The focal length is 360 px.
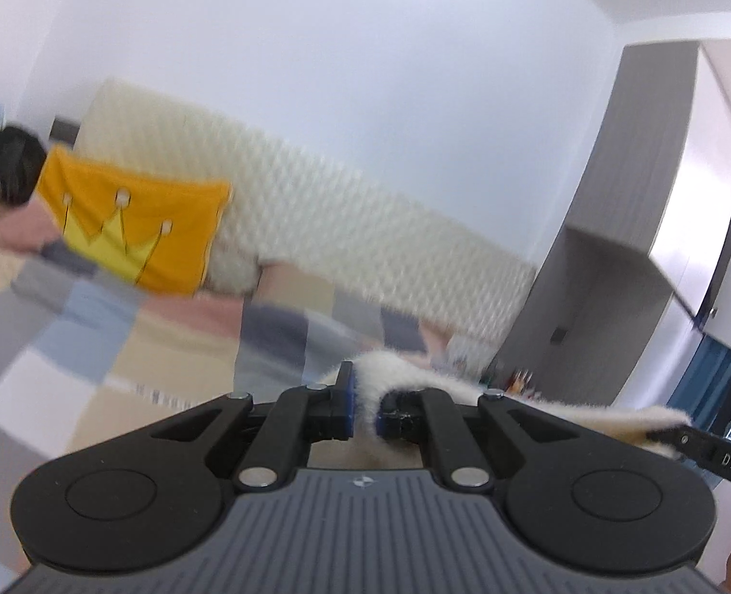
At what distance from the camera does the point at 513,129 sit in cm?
124.1

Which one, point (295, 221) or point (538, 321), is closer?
point (295, 221)

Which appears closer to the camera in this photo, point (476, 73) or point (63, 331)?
point (63, 331)

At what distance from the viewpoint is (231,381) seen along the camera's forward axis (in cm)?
68.7

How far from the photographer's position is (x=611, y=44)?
1157mm

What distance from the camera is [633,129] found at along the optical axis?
1056 mm

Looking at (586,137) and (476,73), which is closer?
(476,73)

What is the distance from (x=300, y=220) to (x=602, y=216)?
1.140 metres

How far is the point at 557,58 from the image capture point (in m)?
1.158

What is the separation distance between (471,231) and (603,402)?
966 millimetres

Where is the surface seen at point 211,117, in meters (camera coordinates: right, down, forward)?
(-0.472, -0.543, 0.930)

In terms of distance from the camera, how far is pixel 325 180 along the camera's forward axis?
1082mm

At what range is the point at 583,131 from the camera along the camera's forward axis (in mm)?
1308

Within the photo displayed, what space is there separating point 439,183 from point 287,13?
0.840 metres

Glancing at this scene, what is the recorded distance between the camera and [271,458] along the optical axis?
6.8 centimetres

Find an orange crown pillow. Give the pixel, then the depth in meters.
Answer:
(139,228), 0.827 meters

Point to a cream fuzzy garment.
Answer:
(582,414)

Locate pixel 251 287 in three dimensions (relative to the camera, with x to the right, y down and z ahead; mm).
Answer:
(-356, -29, 1094)

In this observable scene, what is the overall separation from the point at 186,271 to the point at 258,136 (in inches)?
17.98
